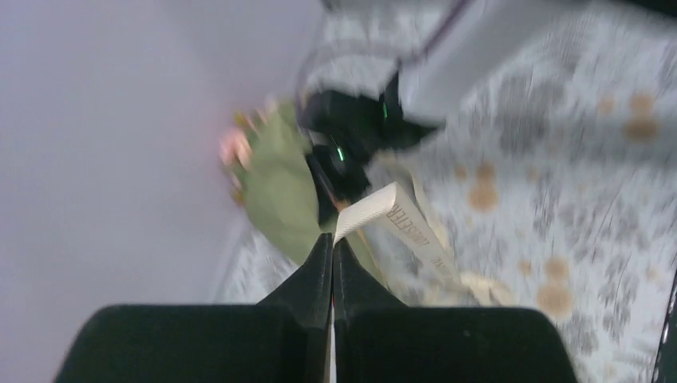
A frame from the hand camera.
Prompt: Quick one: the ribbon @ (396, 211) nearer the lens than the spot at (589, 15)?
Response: yes

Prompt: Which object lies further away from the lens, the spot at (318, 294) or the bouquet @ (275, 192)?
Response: bouquet @ (275, 192)

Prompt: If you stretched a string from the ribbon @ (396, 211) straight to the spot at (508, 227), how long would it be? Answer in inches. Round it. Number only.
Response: 16

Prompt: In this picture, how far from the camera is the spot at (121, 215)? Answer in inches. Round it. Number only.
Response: 23

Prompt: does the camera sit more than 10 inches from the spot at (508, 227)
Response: yes

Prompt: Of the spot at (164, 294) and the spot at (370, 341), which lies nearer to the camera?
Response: spot at (370, 341)

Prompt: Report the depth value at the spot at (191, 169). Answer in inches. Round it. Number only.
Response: 26

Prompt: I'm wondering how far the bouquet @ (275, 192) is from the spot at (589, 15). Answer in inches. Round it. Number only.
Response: 23

